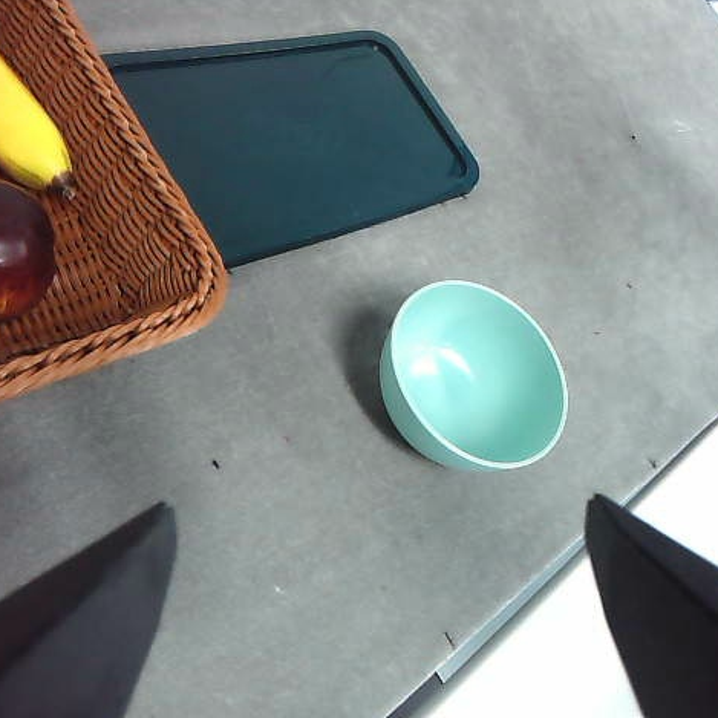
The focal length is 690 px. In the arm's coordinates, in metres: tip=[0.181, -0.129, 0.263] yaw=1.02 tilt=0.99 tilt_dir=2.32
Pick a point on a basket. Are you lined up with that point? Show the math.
Basket: at (138, 282)
Where the gripper would land if lowered vertically: (181, 694)
Offset right in the picture ≈ -0.058 m
Offset up in the picture ≈ 0.193 m
Picture right, in the arm's axes = (cos(yaw), sin(yaw)) = (cos(1.02), sin(1.02)) = (0.523, 0.852)
Picture up, in the arm's axes = (-sin(yaw), cos(yaw)) = (-0.852, 0.523)
Move = offset right × picture right + offset up × picture up = -0.058 × (0.523, 0.852) + 0.193 × (-0.852, 0.523) = (-0.195, 0.052) m
Target = tip + move = (0.181, -0.129) + (-0.195, 0.052) = (-0.014, -0.077) m
Length of the move = √((-0.195)² + 0.052²) = 0.202 m
Lined up (within 0.02 m)? 0.202 ≥ 0.02, so no
